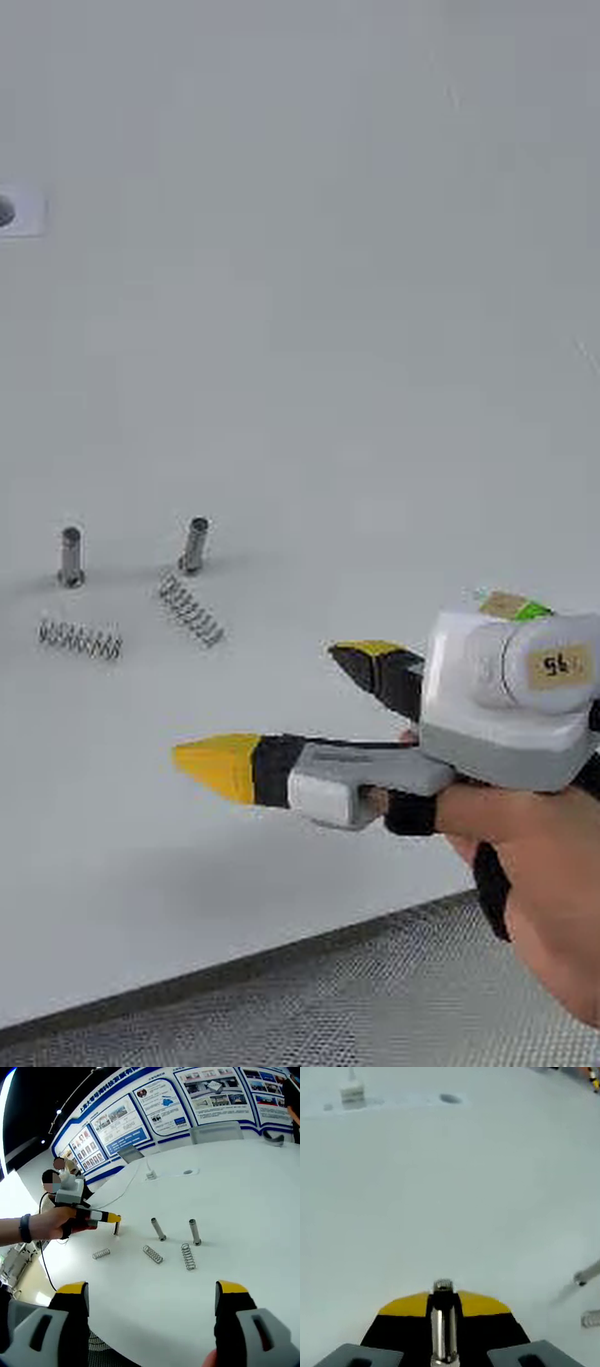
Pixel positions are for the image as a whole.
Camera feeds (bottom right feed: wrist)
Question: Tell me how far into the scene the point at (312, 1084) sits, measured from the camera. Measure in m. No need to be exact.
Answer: From the lens, the point at (312, 1084) is about 0.32 m away.

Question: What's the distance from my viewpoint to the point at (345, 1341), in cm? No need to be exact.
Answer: In camera coordinates, the point at (345, 1341) has a depth of 12 cm.

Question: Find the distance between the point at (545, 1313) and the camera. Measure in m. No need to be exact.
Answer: The distance from the camera to the point at (545, 1313) is 0.16 m.

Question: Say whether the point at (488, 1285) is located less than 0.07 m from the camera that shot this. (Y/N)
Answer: N

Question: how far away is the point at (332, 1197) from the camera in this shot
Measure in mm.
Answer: In camera coordinates, the point at (332, 1197) has a depth of 184 mm.

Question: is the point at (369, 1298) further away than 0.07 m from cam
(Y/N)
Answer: Y

